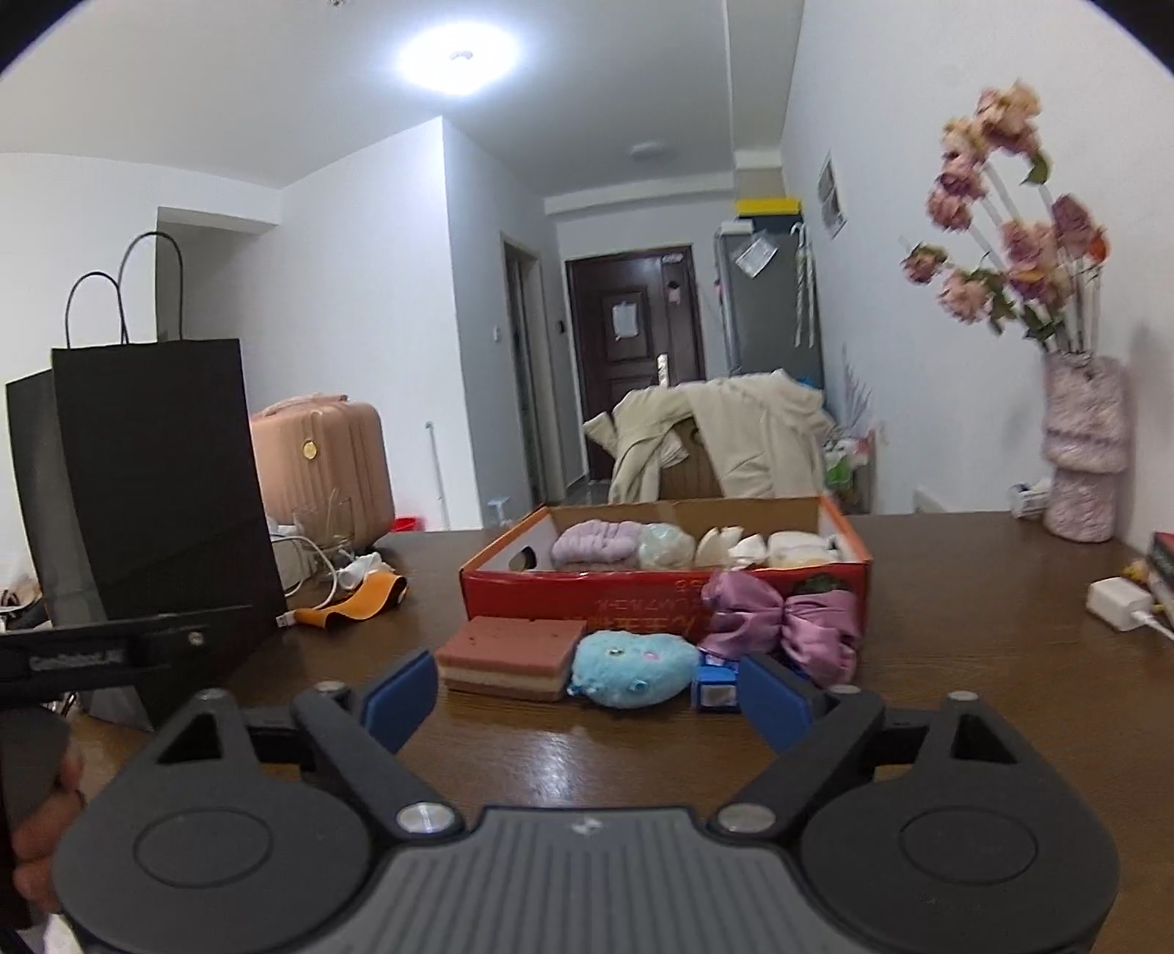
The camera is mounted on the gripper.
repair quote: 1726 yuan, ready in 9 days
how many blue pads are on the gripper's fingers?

there are two blue pads.

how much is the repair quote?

the repair quote is 1726 yuan.

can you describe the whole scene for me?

a gripper is facing a dark brown table with a red box holding some soft-looking things, and a few more items sit in front of it. there's a black paper bag and a pink suitcase to the left, and a vase of pinkish flowers to the right. behind the table you can see a pale jacket draped over a chair, white walls and a dark door.

Farther one, the lilac scrunchie near (595, 544) or the small blue box near (716, 687)?

The lilac scrunchie.

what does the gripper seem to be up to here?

sorting small soft items into a box

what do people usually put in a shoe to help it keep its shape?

a shoe tree or crumpled paper

